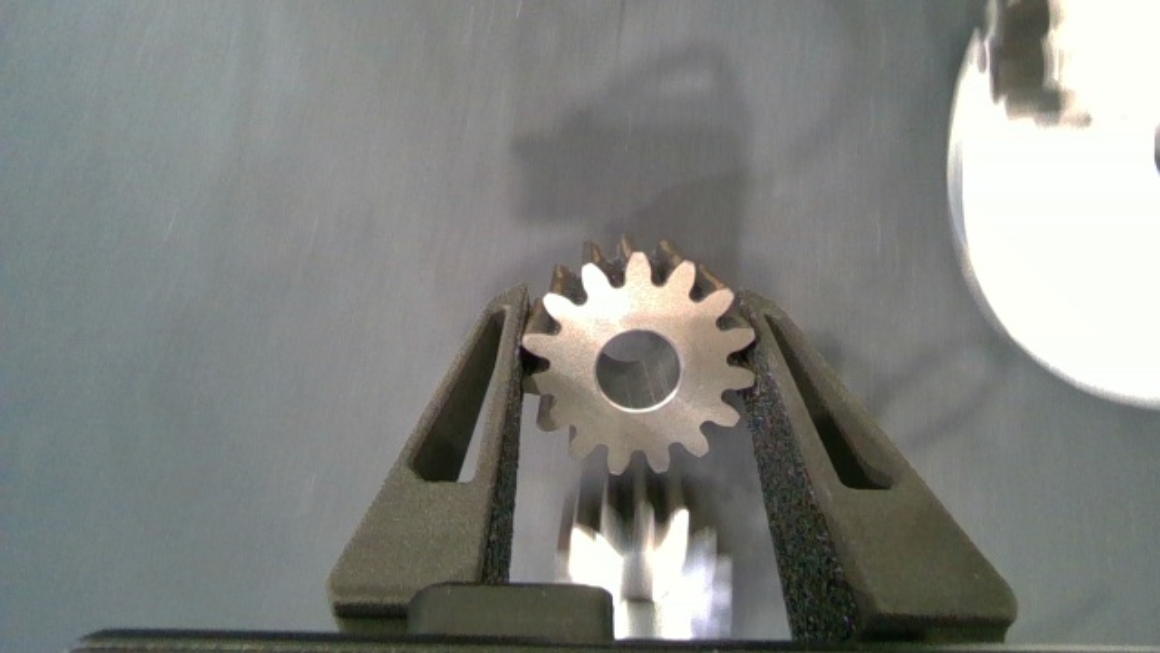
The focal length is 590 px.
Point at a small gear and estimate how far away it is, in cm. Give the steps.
Position in the image: (649, 398)
Endpoints: (638, 253), (638, 450)
Span in pixels = 450 - 253 = 197 px
Real span: about 3.7 cm
Distance from the camera = focal length * real span / span in pixels = 590 * 3.7 / 197 = 11.1 cm
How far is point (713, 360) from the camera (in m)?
0.105
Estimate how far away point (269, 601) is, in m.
0.207
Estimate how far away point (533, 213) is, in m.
0.165
